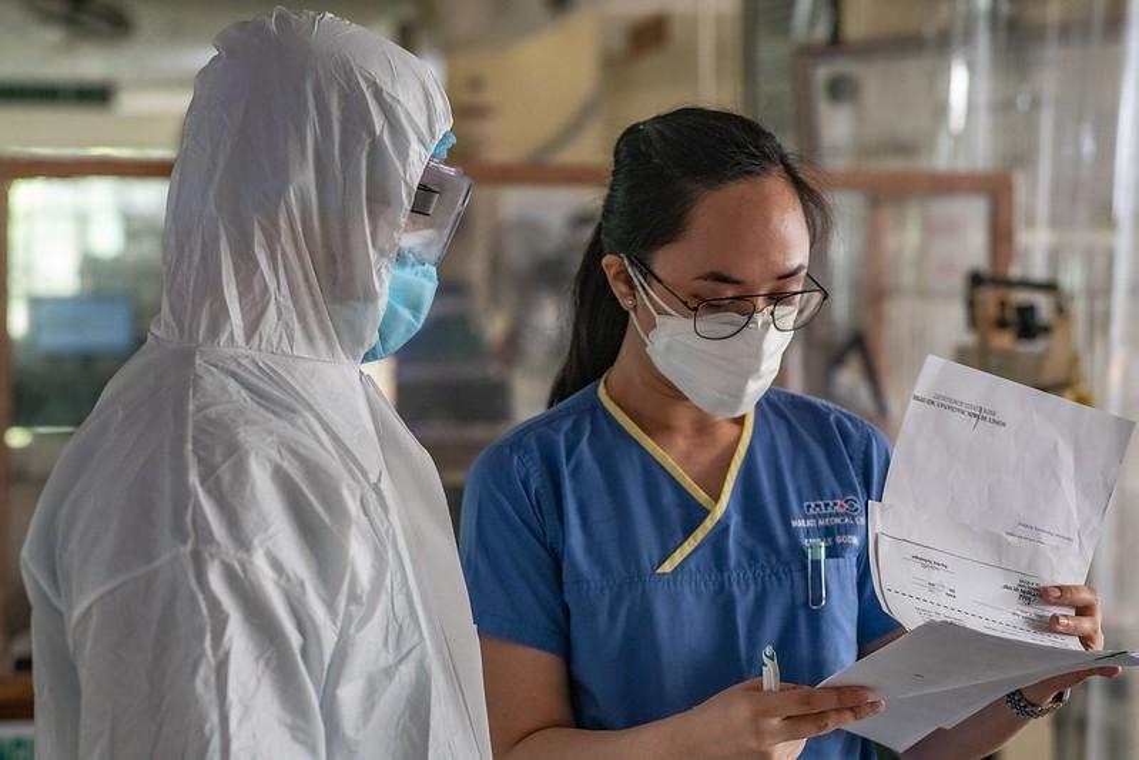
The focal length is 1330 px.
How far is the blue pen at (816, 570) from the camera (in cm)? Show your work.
Edge pixels: (815, 539), (817, 610)
Physical size parallel to the image plane ≈ 6.9 cm
Size in pixels = √((817 − 815)² + (610 − 539)²) = 71 px
Distance = focal length × physical size / size in pixels = 1330 × 6.9 / 71 = 129.3 cm
